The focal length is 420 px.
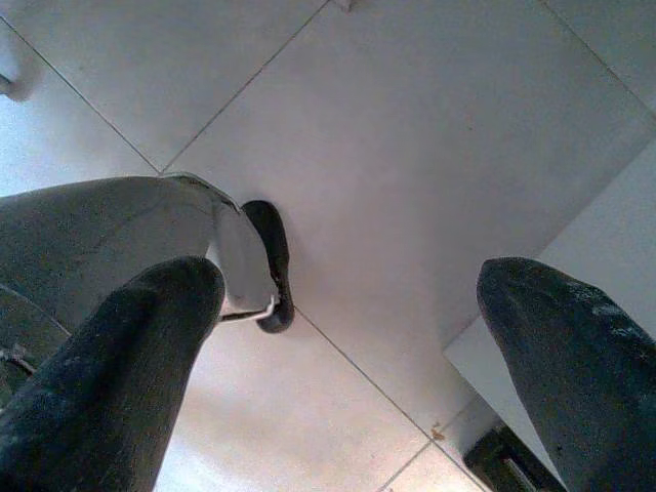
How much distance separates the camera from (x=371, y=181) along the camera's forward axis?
599 mm

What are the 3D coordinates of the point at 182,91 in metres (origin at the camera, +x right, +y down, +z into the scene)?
(-0.204, -0.210, 0.580)

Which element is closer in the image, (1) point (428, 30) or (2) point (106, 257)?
(2) point (106, 257)

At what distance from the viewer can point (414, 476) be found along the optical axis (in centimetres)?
63.2

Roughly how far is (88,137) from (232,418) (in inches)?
18.03

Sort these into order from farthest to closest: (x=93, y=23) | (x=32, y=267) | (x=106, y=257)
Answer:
(x=93, y=23)
(x=106, y=257)
(x=32, y=267)

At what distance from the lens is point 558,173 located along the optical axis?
1.974 ft

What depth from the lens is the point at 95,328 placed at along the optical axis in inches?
2.62

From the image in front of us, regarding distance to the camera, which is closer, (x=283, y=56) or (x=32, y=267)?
(x=32, y=267)

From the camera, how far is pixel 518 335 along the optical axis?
0.086 m

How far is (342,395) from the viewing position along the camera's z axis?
2.042 ft

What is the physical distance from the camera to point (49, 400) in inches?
2.21

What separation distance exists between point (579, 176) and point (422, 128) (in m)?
0.241

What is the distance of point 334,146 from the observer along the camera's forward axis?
59.4 centimetres

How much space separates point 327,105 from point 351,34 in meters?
0.101

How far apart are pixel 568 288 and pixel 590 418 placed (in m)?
0.022

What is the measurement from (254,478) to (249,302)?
1.435 ft

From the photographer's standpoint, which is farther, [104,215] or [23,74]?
[23,74]

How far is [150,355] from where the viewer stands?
7.0cm

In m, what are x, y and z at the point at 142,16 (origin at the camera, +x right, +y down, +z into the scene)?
(-0.254, -0.308, 0.567)

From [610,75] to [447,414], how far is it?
1.799ft

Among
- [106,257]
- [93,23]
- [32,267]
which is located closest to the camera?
[32,267]

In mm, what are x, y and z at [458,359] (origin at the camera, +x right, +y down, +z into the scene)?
(188, 170, 599)
